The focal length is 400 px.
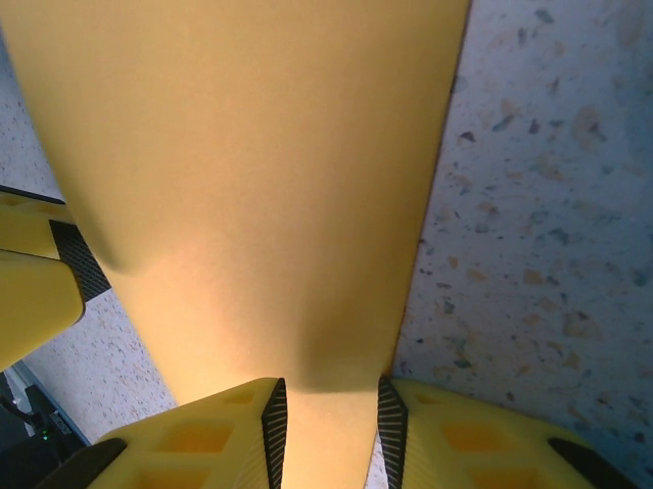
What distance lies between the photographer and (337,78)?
72 millimetres

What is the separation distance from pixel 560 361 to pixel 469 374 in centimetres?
1.7

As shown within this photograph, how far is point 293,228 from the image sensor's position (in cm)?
9.0

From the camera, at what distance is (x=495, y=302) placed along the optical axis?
0.07 metres

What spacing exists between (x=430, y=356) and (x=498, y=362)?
14 mm

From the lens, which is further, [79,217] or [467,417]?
[79,217]

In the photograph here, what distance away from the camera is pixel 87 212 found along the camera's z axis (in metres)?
0.13

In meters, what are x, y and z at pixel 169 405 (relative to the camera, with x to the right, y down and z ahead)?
(-0.076, 0.078, 0.190)

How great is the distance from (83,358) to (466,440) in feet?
0.94

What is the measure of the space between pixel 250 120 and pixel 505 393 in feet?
0.24

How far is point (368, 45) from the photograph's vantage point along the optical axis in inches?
2.66

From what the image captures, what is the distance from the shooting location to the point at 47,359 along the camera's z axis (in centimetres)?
36.2

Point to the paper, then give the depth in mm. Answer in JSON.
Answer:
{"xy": [255, 153], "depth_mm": 89}

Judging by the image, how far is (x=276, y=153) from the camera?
8.5 centimetres

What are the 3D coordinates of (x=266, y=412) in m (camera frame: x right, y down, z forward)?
(-0.011, 0.030, 0.071)

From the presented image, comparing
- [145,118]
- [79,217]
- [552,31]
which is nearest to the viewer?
[552,31]

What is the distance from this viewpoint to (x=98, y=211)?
131 mm

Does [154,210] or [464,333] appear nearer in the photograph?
[464,333]
